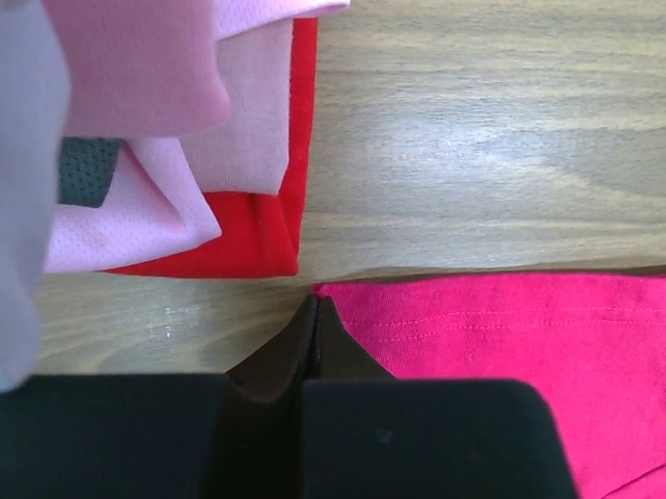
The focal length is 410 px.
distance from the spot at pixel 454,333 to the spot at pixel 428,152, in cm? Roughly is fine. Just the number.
7

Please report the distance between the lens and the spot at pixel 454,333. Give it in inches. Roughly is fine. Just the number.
7

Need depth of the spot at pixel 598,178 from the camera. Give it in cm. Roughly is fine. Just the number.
16

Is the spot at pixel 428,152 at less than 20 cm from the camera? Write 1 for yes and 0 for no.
1

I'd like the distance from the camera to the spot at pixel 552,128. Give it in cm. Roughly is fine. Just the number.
15

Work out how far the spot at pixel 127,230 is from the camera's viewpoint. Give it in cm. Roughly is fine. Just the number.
9

